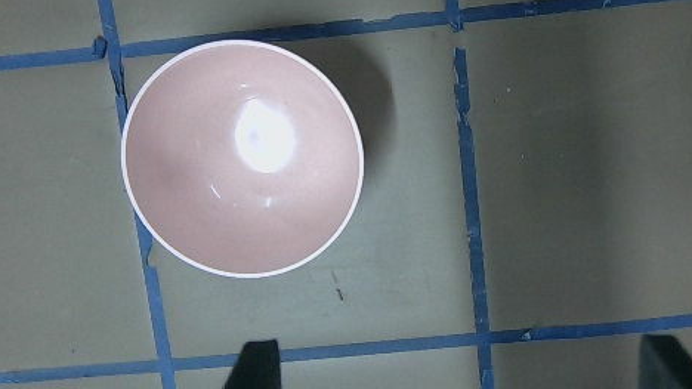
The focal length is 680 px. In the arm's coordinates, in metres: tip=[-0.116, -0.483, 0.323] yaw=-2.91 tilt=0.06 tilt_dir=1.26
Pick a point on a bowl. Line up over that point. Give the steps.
Bowl: pixel (243, 147)
Spot straight below the gripper: (434, 129)
Gap right in the image: about -0.135 m
Gap up in the image: about -0.010 m
Image right, in the arm's axes = (cos(yaw), sin(yaw)) = (cos(-2.91), sin(-2.91)) = (-0.973, -0.230)
Image up, in the arm's axes = (-sin(yaw), cos(yaw)) = (0.230, -0.973)
Move = gap right * image right + gap up * image up = -0.135 * (-0.973, -0.230) + (-0.010) * (0.230, -0.973) = (0.129, 0.041) m
Goal = tip + move = (-0.116, -0.483) + (0.129, 0.041) = (0.013, -0.442) m
Distance to move = sqrt(0.129^2 + 0.041^2) = 0.135 m
Lined up before moving (within 0.02 m)? 0.135 >= 0.02, so no
